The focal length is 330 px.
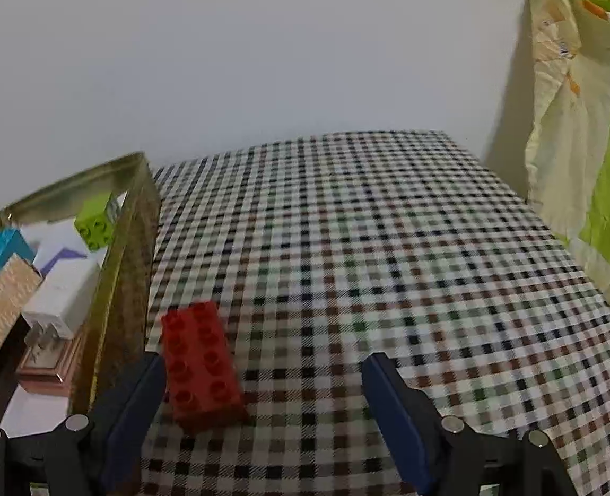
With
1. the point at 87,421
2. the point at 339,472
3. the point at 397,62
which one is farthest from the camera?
the point at 397,62

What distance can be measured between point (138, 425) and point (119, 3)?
404 mm

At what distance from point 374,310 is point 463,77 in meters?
0.359

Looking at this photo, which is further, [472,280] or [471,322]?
[472,280]

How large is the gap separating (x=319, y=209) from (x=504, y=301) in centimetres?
14.8

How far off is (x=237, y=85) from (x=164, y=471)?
0.371 m

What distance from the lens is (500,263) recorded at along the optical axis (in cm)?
18.9

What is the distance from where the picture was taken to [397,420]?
81mm

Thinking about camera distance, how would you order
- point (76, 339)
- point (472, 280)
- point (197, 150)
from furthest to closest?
point (197, 150) > point (472, 280) > point (76, 339)

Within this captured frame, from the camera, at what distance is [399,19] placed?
0.993 ft

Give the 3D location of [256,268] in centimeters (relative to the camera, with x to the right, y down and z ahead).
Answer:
(-3.0, 1.3, 20.5)

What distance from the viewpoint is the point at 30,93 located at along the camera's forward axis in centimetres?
28.1

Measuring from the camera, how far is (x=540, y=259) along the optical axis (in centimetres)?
18.7

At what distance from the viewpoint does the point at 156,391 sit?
3.53 inches

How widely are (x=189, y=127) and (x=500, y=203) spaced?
13.70 inches

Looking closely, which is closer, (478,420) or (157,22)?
(478,420)

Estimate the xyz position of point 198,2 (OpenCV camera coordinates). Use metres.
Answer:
(-0.104, -0.271, 0.268)

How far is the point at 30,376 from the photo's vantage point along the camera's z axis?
0.409 feet

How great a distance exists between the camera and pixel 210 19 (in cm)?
28.5

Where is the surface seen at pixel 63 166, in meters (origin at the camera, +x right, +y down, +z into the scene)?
(-0.335, -0.122, 0.360)

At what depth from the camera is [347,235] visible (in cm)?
22.1

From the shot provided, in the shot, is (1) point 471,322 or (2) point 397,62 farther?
(2) point 397,62

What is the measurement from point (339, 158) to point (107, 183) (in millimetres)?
245
